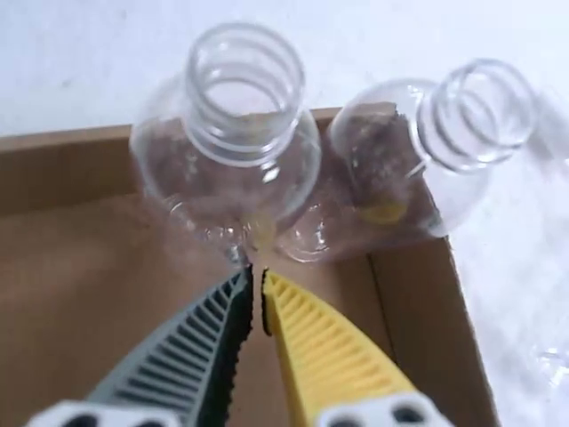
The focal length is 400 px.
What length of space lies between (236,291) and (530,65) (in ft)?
0.807

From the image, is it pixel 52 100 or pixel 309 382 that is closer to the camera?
pixel 309 382

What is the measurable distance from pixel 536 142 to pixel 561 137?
0.065 feet

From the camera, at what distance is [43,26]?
191 mm

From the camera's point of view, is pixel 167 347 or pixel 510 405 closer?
pixel 167 347

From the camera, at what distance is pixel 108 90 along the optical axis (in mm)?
197

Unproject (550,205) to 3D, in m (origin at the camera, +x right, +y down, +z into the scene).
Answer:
(0.158, -0.002, 0.233)

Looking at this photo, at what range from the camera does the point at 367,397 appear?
7.9 cm

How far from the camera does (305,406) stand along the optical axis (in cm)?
7.8

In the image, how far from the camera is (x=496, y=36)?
251 millimetres

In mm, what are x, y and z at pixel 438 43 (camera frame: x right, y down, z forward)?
(96, -98, 239)

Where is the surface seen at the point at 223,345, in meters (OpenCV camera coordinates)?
(-0.013, 0.033, 0.100)

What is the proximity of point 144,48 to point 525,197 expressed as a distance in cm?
22.1

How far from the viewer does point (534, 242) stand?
0.742 feet

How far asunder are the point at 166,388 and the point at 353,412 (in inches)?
1.45

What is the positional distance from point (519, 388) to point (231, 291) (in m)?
0.184

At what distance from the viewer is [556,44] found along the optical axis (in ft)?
0.849

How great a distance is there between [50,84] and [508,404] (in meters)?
0.278

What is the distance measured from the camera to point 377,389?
81 mm

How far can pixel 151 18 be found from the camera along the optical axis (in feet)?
0.668
